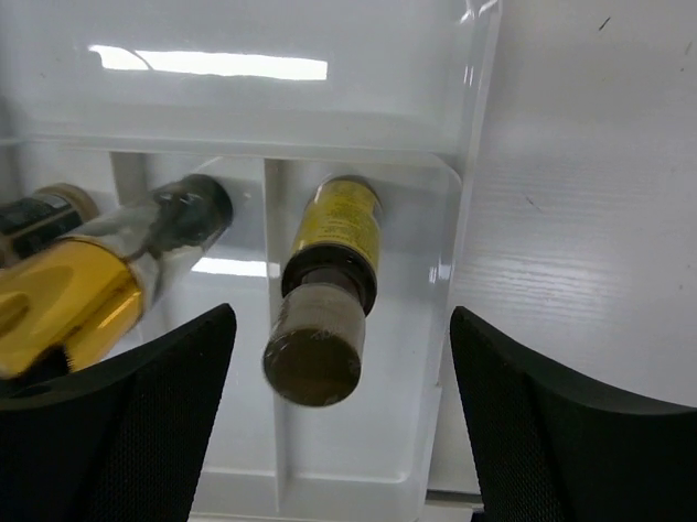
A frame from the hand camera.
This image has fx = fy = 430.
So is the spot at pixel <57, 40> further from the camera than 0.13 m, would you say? yes
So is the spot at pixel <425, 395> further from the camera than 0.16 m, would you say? yes
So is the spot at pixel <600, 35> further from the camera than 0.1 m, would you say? yes
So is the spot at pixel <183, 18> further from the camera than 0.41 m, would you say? no
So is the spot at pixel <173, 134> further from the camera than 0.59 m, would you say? no
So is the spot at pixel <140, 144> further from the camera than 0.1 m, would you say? yes
